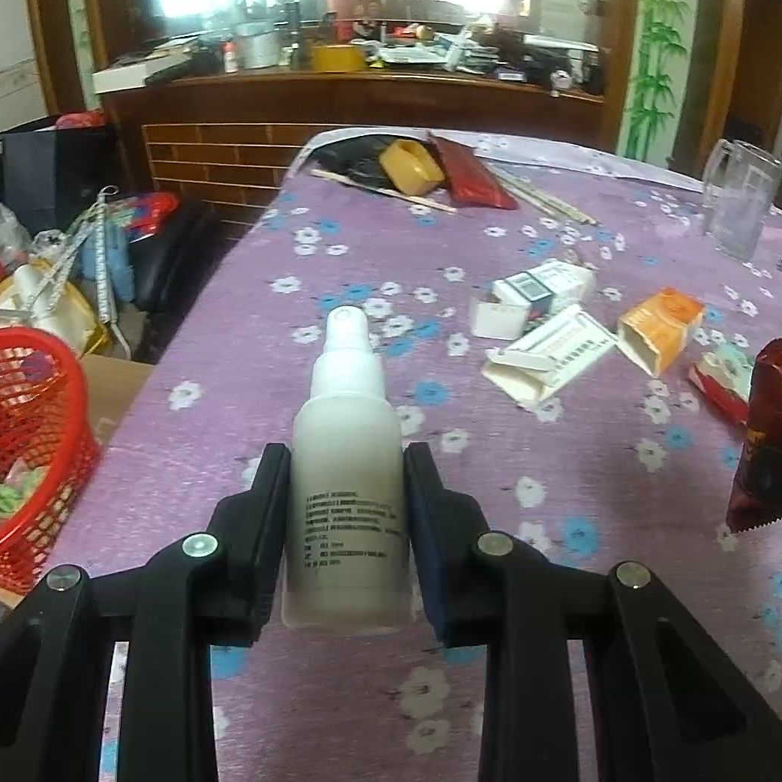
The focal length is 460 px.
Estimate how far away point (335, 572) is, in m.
0.089
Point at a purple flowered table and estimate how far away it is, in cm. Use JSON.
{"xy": [352, 257], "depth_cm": 43.5}
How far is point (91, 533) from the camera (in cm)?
22.1
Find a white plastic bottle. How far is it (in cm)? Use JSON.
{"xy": [348, 429], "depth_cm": 11.3}
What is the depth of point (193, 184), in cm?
109.9
